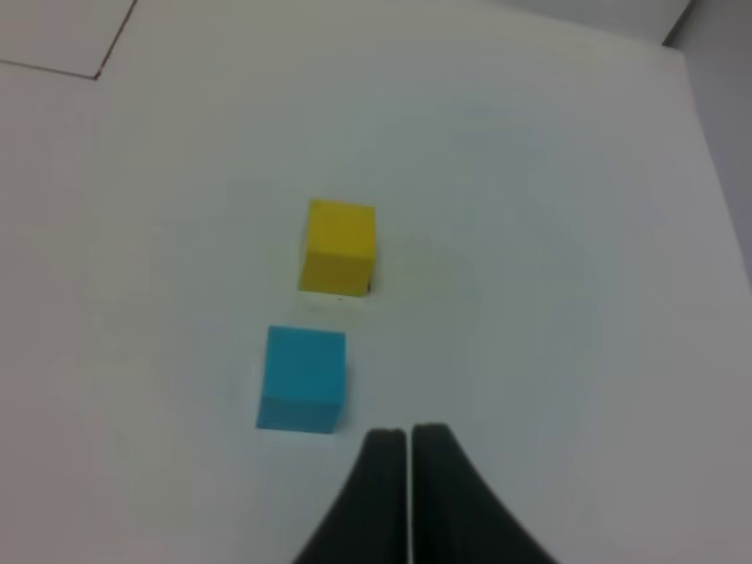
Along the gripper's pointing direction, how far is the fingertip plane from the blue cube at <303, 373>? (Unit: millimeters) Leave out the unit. 213
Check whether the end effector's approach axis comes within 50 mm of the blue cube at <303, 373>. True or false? False
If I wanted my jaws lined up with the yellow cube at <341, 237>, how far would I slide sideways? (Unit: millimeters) 15 left
